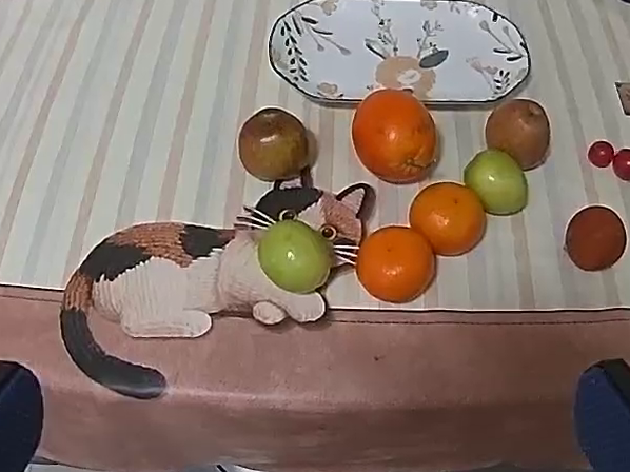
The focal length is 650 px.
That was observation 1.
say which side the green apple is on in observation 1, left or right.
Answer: right
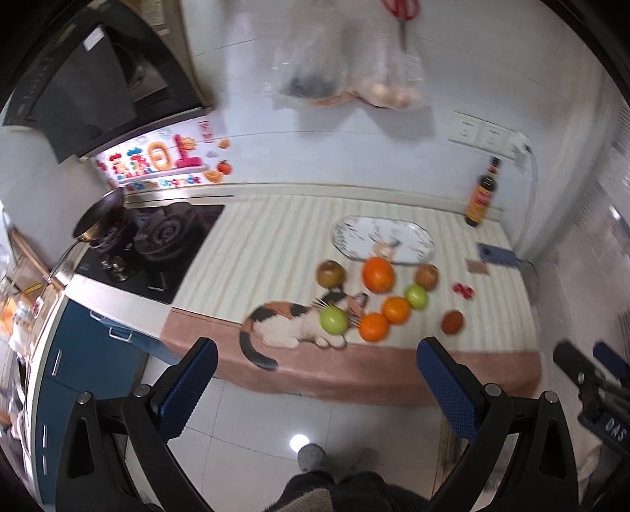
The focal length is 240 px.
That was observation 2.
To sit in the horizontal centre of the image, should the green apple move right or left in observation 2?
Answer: left
